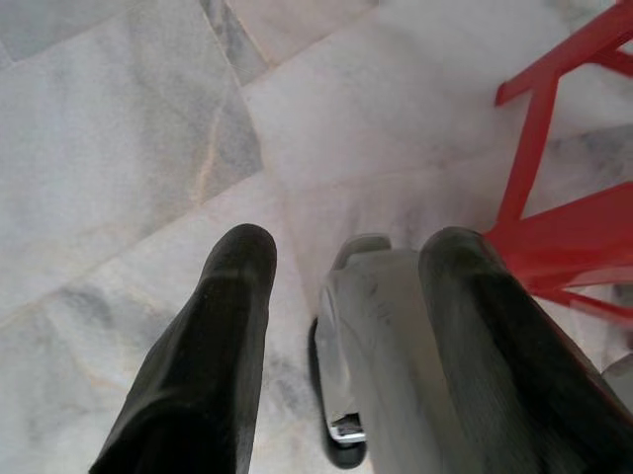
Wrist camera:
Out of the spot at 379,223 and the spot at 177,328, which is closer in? the spot at 177,328
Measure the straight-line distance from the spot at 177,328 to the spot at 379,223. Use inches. 21.3 inches
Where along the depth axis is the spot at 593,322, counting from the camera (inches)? 23.2 inches
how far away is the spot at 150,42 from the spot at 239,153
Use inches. 8.9 inches
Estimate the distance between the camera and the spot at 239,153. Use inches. 23.6 inches
